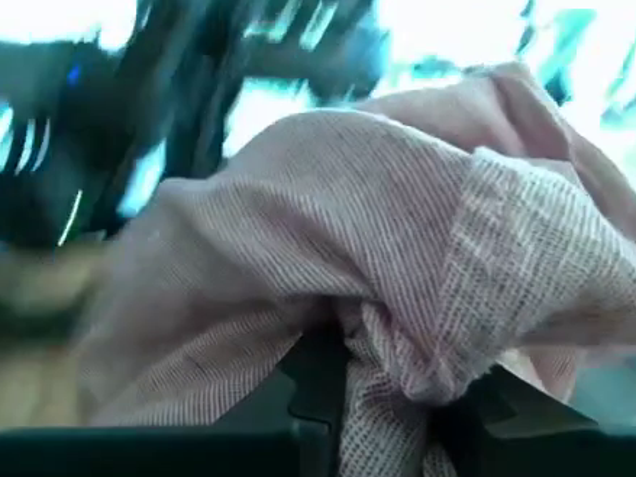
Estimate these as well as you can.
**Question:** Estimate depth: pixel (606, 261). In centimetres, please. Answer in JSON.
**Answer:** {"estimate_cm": 7.5}

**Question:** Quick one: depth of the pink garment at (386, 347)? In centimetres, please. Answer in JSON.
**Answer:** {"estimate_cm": 7.5}

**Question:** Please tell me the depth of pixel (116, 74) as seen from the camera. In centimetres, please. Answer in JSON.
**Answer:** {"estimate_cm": 37.9}

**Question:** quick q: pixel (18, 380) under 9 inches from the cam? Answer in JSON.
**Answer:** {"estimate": false}

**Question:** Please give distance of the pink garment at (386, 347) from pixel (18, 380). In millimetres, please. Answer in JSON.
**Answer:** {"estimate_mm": 554}

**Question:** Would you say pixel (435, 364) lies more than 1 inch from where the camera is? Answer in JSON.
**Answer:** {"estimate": true}

